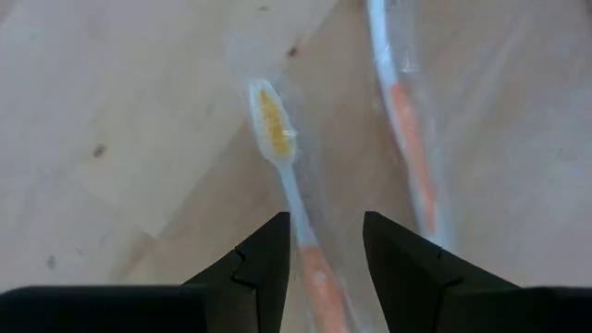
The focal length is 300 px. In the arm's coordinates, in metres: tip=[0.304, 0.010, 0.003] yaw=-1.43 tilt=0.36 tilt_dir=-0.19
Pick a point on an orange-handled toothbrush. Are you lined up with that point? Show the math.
Orange-handled toothbrush: at (281, 166)
Where the gripper would land: (319, 216)
Error right in the image ≈ -0.015 m
Error up in the image ≈ 0.020 m
Image right, in the arm's axes = (cos(yaw), sin(yaw)) = (cos(-1.43), sin(-1.43)) = (0.140, -0.990)
Image up, in the arm's axes = (-sin(yaw), cos(yaw)) = (0.990, 0.140)
Move = error right * image right + error up * image up = -0.015 * (0.140, -0.990) + 0.020 * (0.990, 0.140) = (0.018, 0.018) m
Goal = tip + move = (0.304, 0.010) + (0.018, 0.018) = (0.322, 0.028) m
Length of the move = sqrt(0.018^2 + 0.018^2) = 0.025 m
Lined up (within 0.02 m)? 0.025 >= 0.02, so no
